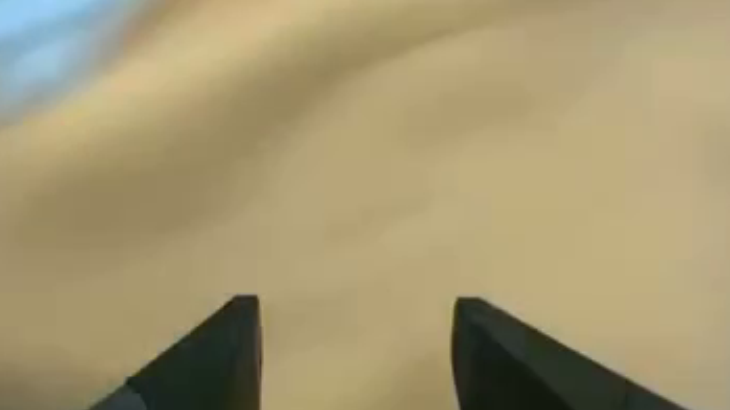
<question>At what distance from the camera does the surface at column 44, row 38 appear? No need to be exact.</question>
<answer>About 7 inches</answer>
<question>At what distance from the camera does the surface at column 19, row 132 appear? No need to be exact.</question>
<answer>About 6 inches</answer>
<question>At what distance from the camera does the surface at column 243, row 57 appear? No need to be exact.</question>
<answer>About 7 inches</answer>
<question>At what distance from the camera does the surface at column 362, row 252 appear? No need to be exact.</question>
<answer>About 7 inches</answer>
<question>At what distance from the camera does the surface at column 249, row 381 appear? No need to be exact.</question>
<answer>About 3 inches</answer>
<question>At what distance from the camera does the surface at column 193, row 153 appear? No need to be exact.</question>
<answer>About 7 inches</answer>
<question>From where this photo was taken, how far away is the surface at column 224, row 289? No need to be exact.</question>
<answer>About 7 inches</answer>
